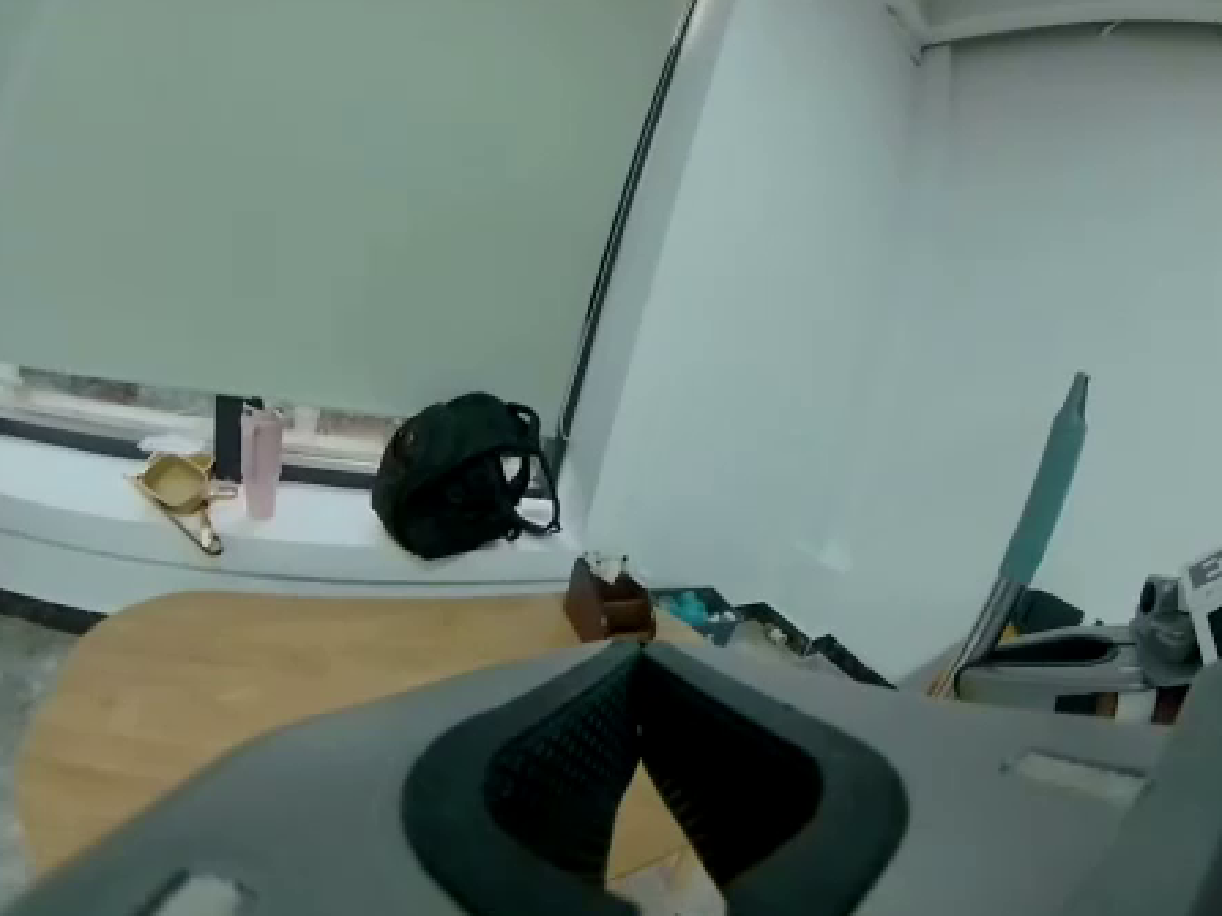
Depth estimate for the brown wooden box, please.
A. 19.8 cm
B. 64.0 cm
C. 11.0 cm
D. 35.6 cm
B
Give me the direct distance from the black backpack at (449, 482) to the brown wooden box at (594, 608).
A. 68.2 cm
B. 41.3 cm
B
